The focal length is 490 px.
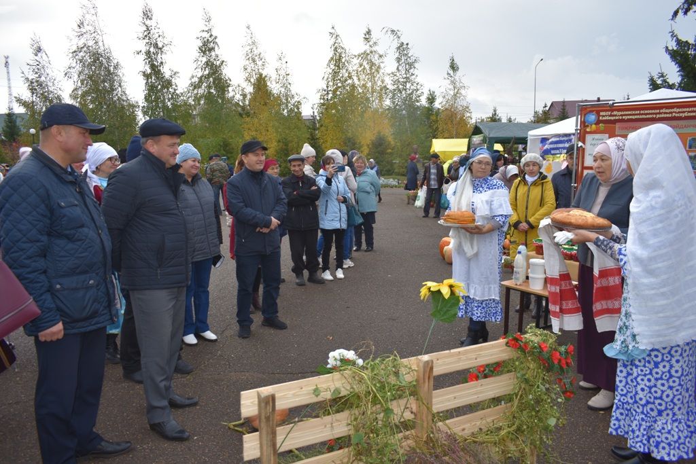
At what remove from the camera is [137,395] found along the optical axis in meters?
4.30

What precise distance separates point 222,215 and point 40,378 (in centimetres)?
1416

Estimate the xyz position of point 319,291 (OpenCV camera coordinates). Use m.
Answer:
(-0.45, 0.93, 7.64)

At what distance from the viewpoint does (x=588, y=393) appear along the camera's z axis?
168 inches

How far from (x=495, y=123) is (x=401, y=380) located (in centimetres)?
2391

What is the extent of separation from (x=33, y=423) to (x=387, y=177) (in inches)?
1380

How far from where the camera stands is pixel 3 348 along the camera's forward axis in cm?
337

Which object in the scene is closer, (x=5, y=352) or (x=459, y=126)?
(x=5, y=352)

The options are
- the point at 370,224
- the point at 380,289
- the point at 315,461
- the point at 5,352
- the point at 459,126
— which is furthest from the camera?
the point at 459,126

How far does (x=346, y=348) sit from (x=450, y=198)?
1.97 metres

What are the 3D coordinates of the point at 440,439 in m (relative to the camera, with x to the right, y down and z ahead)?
(0.47, 1.06, 2.49)

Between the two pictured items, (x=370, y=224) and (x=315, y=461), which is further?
(x=370, y=224)

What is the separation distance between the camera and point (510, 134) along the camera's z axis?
22.9m

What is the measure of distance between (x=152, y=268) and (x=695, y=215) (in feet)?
11.4

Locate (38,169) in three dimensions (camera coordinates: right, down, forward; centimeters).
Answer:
(-177, -36, 280)

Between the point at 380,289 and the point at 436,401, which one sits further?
the point at 380,289

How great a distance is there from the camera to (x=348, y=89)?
88.1 feet

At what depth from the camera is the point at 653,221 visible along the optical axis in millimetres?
2811

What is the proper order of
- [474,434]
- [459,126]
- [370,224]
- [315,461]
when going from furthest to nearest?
[459,126] → [370,224] → [474,434] → [315,461]

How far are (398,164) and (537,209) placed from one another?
3240 centimetres

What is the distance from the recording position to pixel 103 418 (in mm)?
3916

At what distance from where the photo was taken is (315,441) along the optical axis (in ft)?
7.46

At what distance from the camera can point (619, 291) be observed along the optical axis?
3.70 metres
